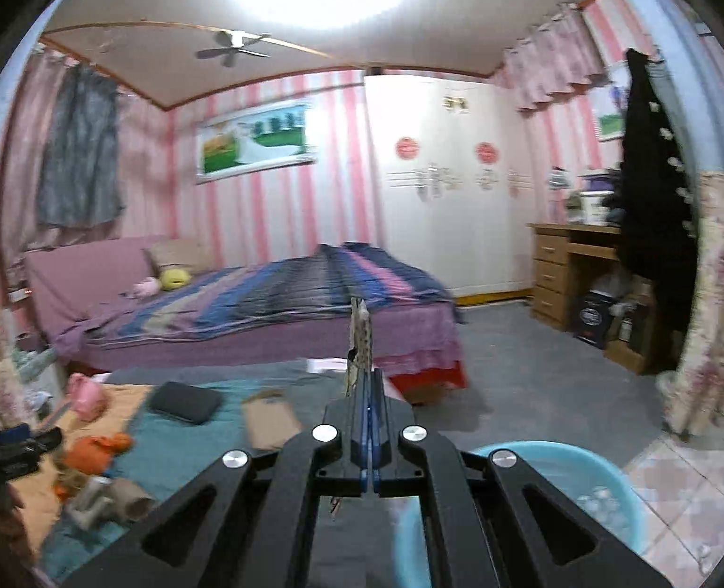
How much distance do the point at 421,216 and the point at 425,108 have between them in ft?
3.23

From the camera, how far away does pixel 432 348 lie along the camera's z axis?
3.256 ft

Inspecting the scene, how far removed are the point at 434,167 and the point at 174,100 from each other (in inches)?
116.31

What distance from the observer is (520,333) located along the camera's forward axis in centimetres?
172.5

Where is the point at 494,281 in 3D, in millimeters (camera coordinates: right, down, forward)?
(1195, -117, 2427)

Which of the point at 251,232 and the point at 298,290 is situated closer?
the point at 298,290

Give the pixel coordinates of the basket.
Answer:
(619, 486)

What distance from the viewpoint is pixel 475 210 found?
229.1 centimetres

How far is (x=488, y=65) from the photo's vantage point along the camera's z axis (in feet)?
7.34

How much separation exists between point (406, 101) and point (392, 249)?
1.32m

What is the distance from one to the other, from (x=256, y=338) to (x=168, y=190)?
272.1 cm

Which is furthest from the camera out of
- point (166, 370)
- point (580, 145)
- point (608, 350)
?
point (580, 145)

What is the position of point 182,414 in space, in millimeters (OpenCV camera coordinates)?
(-291, 192, 374)

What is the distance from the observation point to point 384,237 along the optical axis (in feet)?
7.58

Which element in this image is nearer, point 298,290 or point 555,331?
point 298,290

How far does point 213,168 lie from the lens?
256.0cm

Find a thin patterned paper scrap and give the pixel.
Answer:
[361,335]

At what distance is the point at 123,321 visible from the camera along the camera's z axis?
1.03 m

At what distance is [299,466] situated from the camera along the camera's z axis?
0.06m
